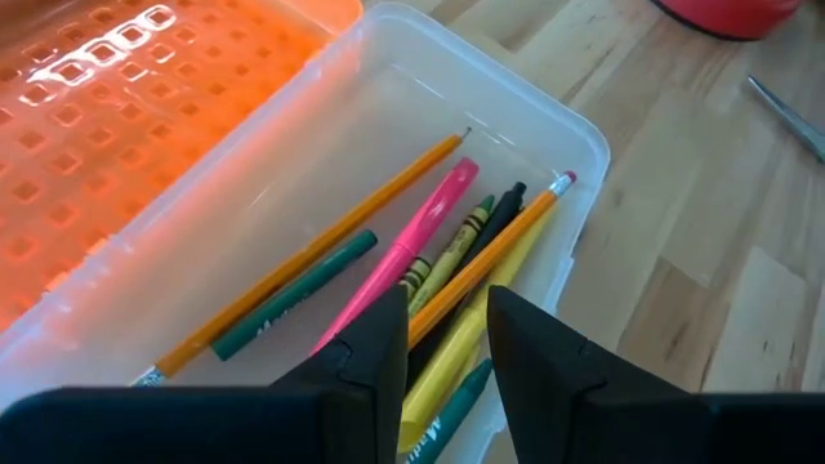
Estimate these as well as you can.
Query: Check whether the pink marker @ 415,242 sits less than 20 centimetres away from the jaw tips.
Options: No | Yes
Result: Yes
